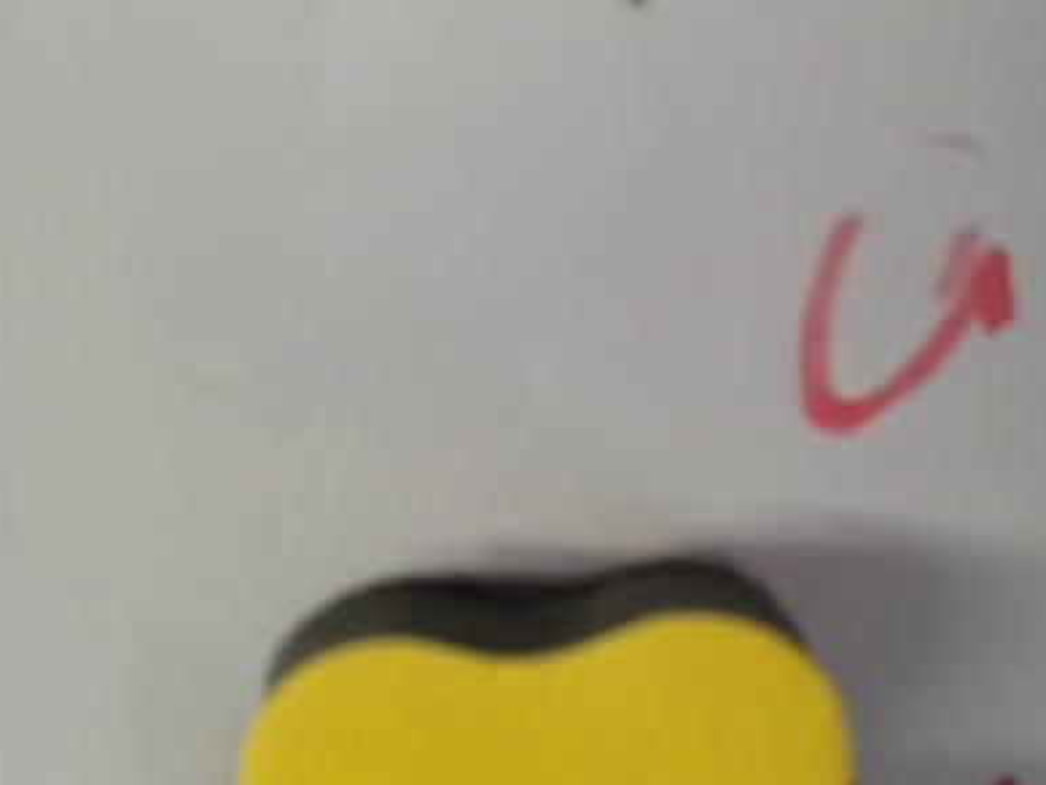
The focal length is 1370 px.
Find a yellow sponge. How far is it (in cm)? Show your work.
Pixel: (547, 780)
Edges: (254, 729), (848, 729)
Size in pixels = 848 − 254 = 594 px
Real size ≈ 3.4 cm
Depth = focal length × real size ÷ size in pixels = 1370 × 3.4 ÷ 594 = 7.8 cm
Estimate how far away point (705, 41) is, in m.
0.089
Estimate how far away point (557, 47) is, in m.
0.087
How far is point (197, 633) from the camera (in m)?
0.089
